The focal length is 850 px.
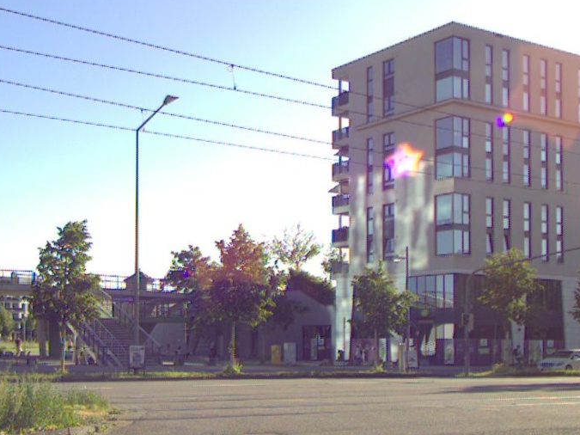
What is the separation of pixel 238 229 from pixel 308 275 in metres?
43.0

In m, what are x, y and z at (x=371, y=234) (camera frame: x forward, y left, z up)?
(74.91, -6.49, -1.47)

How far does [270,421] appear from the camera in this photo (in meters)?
12.6

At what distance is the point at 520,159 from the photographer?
7577 centimetres

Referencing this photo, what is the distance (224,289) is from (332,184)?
43619 millimetres

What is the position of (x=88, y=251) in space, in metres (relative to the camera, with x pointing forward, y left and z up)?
(33.08, 7.96, -1.23)

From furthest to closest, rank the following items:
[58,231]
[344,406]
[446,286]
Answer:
[446,286] > [58,231] > [344,406]

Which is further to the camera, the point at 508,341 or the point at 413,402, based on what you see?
the point at 508,341

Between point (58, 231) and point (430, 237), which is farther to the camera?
point (430, 237)

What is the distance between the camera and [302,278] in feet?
268

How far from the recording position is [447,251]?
68912 mm

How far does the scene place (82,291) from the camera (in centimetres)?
3323

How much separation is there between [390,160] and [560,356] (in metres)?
23.0

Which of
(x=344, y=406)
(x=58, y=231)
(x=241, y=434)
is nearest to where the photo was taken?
(x=241, y=434)

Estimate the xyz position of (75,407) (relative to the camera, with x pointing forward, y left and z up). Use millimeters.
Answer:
(11268, 2930, -2519)

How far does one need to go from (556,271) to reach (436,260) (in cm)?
1310

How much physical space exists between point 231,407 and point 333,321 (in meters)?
63.8

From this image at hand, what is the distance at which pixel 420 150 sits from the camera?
71845 millimetres

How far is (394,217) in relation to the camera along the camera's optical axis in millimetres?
73189

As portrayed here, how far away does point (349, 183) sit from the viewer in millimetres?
77382

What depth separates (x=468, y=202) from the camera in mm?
70801

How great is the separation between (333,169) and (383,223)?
7555 millimetres

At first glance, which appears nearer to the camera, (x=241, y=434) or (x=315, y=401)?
(x=241, y=434)
